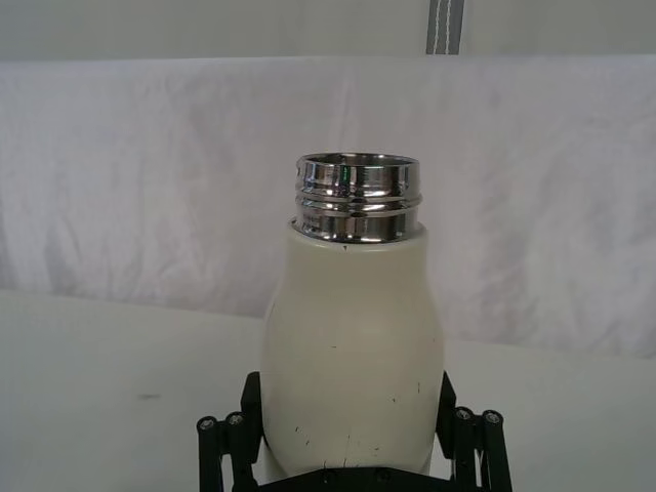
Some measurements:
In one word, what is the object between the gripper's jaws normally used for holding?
Drinks
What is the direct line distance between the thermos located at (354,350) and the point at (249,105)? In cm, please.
44
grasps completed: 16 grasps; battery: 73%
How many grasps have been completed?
16 grasps
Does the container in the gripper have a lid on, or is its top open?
Its top is open, with no lid on.
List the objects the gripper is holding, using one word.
Bottle
